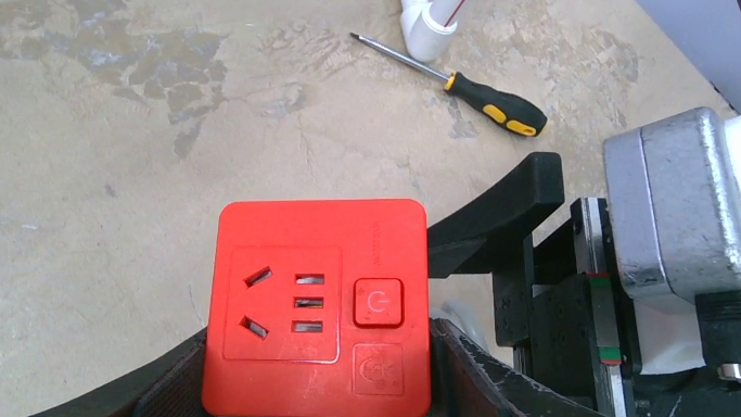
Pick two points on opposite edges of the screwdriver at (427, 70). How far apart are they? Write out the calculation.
Actual size ~ 19.6 cm
Opposite edges: (352, 32), (543, 128)
Size in the image = sqrt((543 - 352)**2 + (128 - 32)**2) = 214 px
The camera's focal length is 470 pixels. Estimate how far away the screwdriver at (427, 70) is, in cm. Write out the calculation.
Depth = focal length * actual size / size in the image = 470 * 19.6 / 214 = 43.0 cm
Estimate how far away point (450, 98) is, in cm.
43.9
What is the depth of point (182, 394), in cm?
10.1
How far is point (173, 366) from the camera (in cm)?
10.4
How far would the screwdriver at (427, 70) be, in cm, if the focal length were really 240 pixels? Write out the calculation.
Depth = focal length * actual size / size in the image = 240 * 19.6 / 214 = 22.0 cm
